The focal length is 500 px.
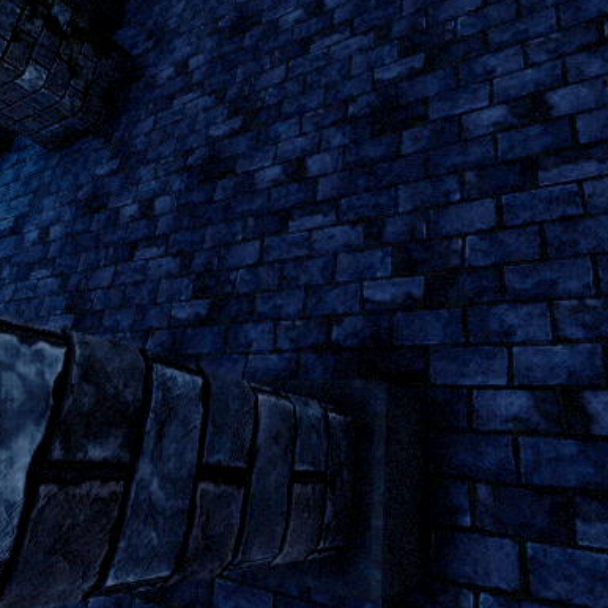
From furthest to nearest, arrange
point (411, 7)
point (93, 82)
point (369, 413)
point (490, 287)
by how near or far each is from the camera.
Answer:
1. point (93, 82)
2. point (411, 7)
3. point (490, 287)
4. point (369, 413)

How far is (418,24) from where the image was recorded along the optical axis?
10.1 feet

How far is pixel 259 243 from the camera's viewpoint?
3305 mm

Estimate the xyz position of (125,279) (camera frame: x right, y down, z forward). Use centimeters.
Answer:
(-140, -22, 400)

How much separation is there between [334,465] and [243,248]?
6.11ft

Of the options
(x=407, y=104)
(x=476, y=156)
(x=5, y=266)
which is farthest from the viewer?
(x=5, y=266)

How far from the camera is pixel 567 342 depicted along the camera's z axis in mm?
2137

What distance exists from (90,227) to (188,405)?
3.75 meters

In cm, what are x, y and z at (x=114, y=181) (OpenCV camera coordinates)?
(-174, -114, 456)

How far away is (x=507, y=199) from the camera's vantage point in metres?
2.44

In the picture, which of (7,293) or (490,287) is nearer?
(490,287)

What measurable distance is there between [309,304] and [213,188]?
1.39 meters

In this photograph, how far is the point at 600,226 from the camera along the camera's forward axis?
7.12ft

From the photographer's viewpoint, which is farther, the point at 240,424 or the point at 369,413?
the point at 369,413

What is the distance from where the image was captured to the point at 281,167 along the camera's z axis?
3398mm

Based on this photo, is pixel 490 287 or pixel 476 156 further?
pixel 476 156

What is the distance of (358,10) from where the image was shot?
11.3 feet

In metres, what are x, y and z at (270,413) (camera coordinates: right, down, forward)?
(-0.10, 0.31, 1.58)

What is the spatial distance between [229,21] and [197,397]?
13.7 feet

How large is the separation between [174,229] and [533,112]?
8.59 ft

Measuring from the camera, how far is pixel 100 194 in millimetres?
4626

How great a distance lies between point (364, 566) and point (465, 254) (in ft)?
4.68

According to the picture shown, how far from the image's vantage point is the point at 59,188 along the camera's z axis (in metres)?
5.12
